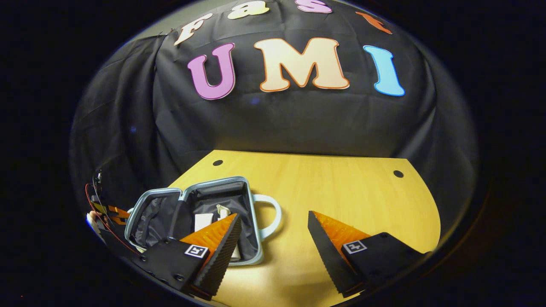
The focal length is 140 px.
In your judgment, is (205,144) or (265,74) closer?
(265,74)

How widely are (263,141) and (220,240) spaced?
1.906ft

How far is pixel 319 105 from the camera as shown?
1.589 feet

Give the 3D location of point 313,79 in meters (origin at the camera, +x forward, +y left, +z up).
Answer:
(0.429, -0.154, 0.342)

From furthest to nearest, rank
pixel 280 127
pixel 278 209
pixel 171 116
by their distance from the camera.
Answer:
pixel 171 116
pixel 280 127
pixel 278 209

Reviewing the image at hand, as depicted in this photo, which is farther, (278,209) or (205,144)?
(205,144)

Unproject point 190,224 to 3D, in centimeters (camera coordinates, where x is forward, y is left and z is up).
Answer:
(29.6, 23.8, -21.6)

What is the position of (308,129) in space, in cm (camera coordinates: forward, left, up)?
(55.5, -14.8, 13.7)

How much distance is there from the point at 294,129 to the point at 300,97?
15.9 cm

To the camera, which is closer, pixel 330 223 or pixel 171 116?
pixel 330 223

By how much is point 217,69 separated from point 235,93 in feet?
0.551

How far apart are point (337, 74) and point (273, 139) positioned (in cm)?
43.6

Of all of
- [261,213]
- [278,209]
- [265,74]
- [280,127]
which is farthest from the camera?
[280,127]

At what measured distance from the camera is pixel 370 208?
1.040 ft

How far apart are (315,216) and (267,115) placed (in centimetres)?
51.4

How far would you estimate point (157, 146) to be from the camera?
0.747 metres

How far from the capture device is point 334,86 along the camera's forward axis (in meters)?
0.423

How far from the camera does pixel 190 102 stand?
22.94 inches

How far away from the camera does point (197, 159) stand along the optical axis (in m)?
0.820

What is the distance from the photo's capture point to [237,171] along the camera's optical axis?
1.909ft

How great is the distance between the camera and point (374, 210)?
30.5 centimetres

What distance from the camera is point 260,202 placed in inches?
16.10

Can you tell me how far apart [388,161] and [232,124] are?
31.62 inches
